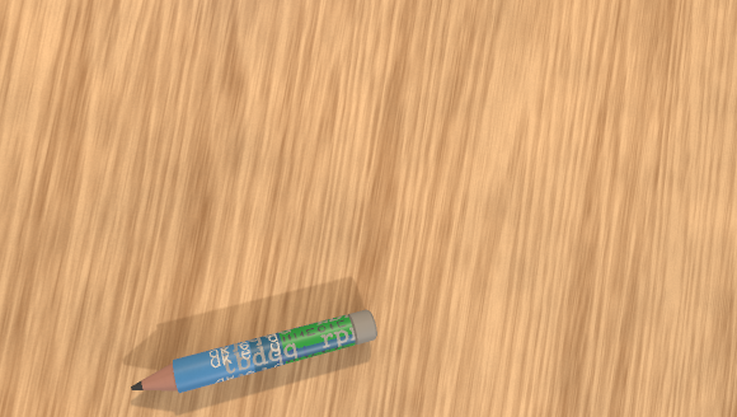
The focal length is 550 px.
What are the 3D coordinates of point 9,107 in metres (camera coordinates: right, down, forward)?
(-0.143, -0.040, 0.208)

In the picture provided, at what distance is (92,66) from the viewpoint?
0.711 ft

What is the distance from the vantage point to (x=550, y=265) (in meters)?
0.274

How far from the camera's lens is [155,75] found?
0.734ft

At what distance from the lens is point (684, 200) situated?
296mm

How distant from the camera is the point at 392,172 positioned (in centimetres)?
25.2

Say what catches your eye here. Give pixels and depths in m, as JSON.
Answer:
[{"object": "marker", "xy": [262, 354], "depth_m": 0.221}]

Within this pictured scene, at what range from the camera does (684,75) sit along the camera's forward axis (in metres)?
0.298

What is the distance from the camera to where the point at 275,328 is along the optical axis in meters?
0.236

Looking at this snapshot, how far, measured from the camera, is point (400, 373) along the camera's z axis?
0.251m
